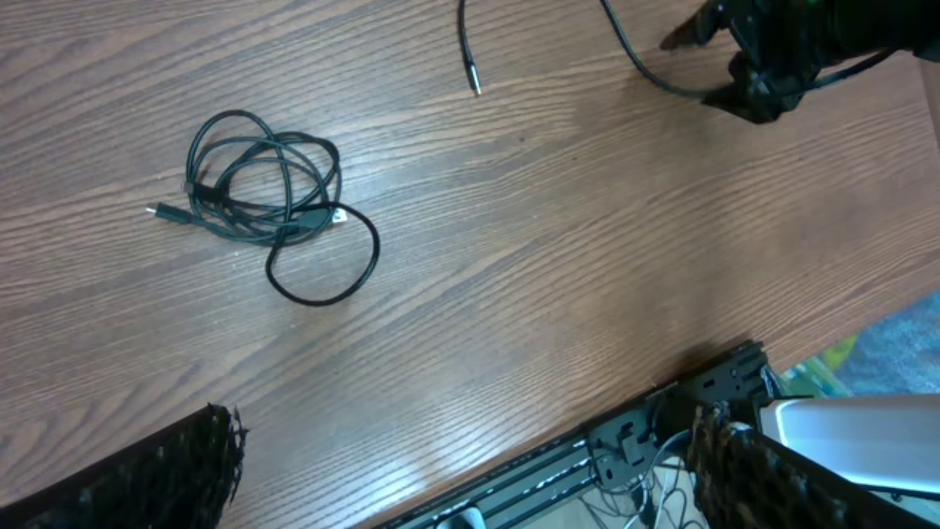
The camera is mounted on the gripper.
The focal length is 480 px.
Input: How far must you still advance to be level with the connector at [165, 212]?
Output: 303 mm
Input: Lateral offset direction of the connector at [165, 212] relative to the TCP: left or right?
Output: left
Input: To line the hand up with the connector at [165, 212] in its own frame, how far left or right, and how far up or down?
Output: left: 256 mm; down: 62 mm
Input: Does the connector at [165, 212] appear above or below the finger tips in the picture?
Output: above
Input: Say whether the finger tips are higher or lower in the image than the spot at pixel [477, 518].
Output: higher
